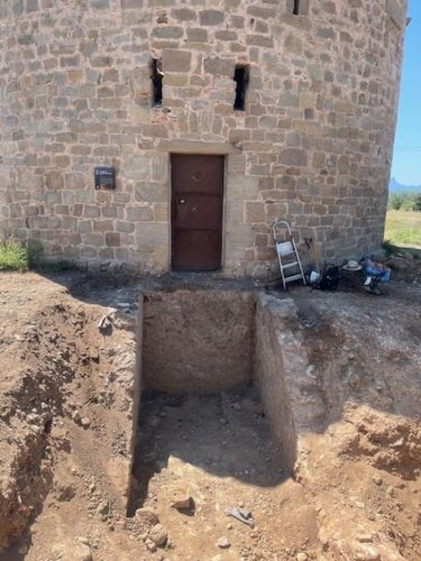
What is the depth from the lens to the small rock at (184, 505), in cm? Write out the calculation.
Edge pixels: (171, 505), (195, 504)
True size across the line of sight ≈ 22.6 cm
Size in pixels = √((195 − 171)² + (505 − 504)²) = 24 px
Focal length ≈ 450 px
Distance from the camera = focal length × true size / size in pixels = 450 × 22.6 / 24 = 423.8 cm
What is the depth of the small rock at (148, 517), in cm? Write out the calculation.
Edge pixels: (135, 513), (159, 520)
True size across the line of sight ≈ 22.4 cm
Size in pixels = √((159 − 135)² + (520 − 513)²) = 25 px
Distance from the camera = focal length × true size / size in pixels = 450 × 22.4 / 25 = 403.2 cm
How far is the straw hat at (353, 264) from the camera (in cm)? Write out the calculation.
Edge pixels: (342, 265), (361, 268)
True size across the line of sight ≈ 31.7 cm
Size in pixels = √((361 − 342)² + (268 − 265)²) = 19 px
Distance from the camera = focal length × true size / size in pixels = 450 × 31.7 / 19 = 750.8 cm
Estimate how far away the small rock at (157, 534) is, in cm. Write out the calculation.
Edge pixels: (159, 523), (159, 547)
True size across the line of sight ≈ 20.2 cm
Size in pixels = 547 − 523 = 24 px
Distance from the camera = focal length × true size / size in pixels = 450 × 20.2 / 24 = 378.8 cm
